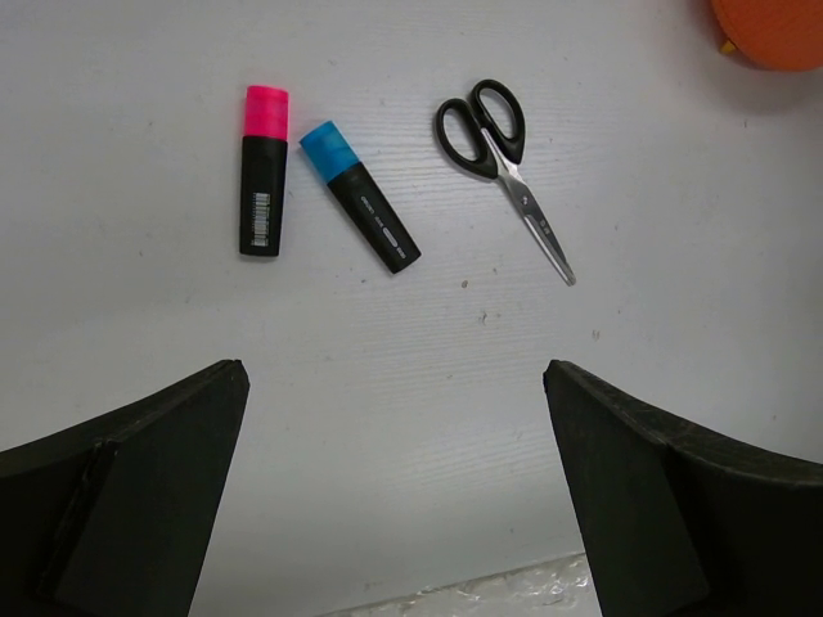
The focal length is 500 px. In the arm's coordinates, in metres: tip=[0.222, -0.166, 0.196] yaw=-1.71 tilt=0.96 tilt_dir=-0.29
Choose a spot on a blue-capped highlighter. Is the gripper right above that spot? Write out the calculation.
Blue-capped highlighter: at (341, 170)
Spot straight below the gripper: (344, 356)
Error right in the picture: about -0.004 m
Error up in the picture: about 0.118 m
Picture right, in the arm's axes = (cos(yaw), sin(yaw)) = (cos(-1.71), sin(-1.71)) = (-0.139, -0.990)
Picture up, in the arm's axes = (-sin(yaw), cos(yaw)) = (0.990, -0.139)
Move = error right * picture right + error up * picture up = -0.004 * (-0.139, -0.990) + 0.118 * (0.990, -0.139) = (0.117, -0.012) m
New position = tip + move = (0.222, -0.166) + (0.117, -0.012) = (0.339, -0.178) m
Length of the move = sqrt(0.117^2 + (-0.012)^2) = 0.118 m
Lined up (within 0.02 m)? 0.118 >= 0.02, so no
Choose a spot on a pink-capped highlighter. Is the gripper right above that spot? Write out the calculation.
Pink-capped highlighter: at (266, 103)
Spot straight below the gripper: (344, 356)
Error right in the picture: about -0.050 m
Error up in the picture: about 0.156 m
Picture right, in the arm's axes = (cos(yaw), sin(yaw)) = (cos(-1.71), sin(-1.71)) = (-0.139, -0.990)
Picture up, in the arm's axes = (-sin(yaw), cos(yaw)) = (0.990, -0.139)
Move = error right * picture right + error up * picture up = -0.050 * (-0.139, -0.990) + 0.156 * (0.990, -0.139) = (0.161, 0.028) m
New position = tip + move = (0.222, -0.166) + (0.161, 0.028) = (0.383, -0.138) m
Length of the move = sqrt(0.161^2 + 0.028^2) = 0.163 m
Lined up (within 0.02 m)? 0.163 >= 0.02, so no
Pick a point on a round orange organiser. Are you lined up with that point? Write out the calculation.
Round orange organiser: at (778, 32)
Spot straight below the gripper: (344, 356)
Error right in the picture: about 0.312 m
Error up in the picture: about 0.236 m
Picture right, in the arm's axes = (cos(yaw), sin(yaw)) = (cos(-1.71), sin(-1.71)) = (-0.139, -0.990)
Picture up, in the arm's axes = (-sin(yaw), cos(yaw)) = (0.990, -0.139)
Move = error right * picture right + error up * picture up = 0.312 * (-0.139, -0.990) + 0.236 * (0.990, -0.139) = (0.190, -0.342) m
New position = tip + move = (0.222, -0.166) + (0.190, -0.342) = (0.412, -0.508) m
Length of the move = sqrt(0.190^2 + (-0.342)^2) = 0.391 m
Lined up (within 0.02 m)? 0.391 >= 0.02, so no
